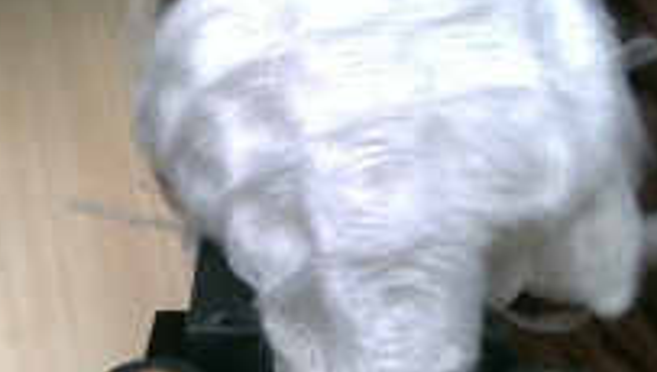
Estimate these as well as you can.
**Depth to pixel (377, 169), please.**
Maybe 0.069 metres.

**Tell me how far into the scene pixel (386, 244) sits, measured from the camera.**
Pixel (386, 244) sits about 0.069 metres away.

**Check: pixel (257, 17) nearer than 0.03 metres to camera?**
No.

**For this image, determine the depth of pixel (503, 341).**
Maybe 0.080 metres.

**What's the distance from my viewpoint to pixel (322, 338)?**
0.070 metres, roughly.

**How far is pixel (322, 338) to pixel (503, 341)?**
They're about 0.022 metres apart.

